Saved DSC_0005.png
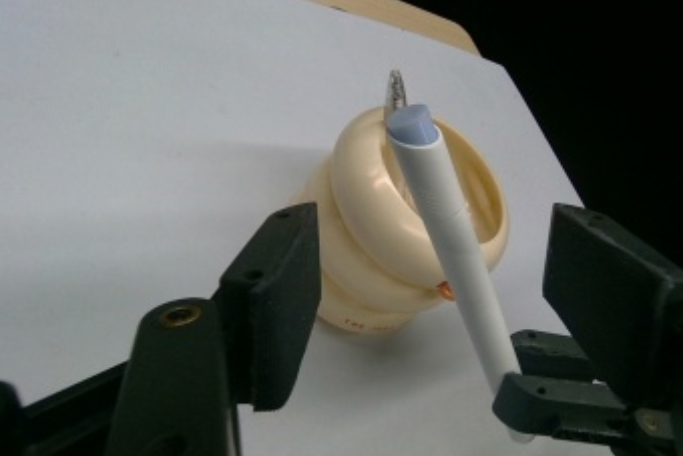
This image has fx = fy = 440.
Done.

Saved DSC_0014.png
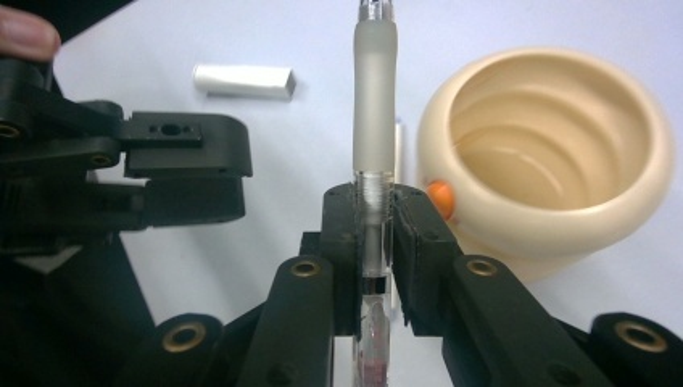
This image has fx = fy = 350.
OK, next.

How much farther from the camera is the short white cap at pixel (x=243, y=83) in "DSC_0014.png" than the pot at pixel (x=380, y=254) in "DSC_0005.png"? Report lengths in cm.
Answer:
10.4 centimeters
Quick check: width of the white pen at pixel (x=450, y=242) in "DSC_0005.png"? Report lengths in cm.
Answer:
1.2 centimeters
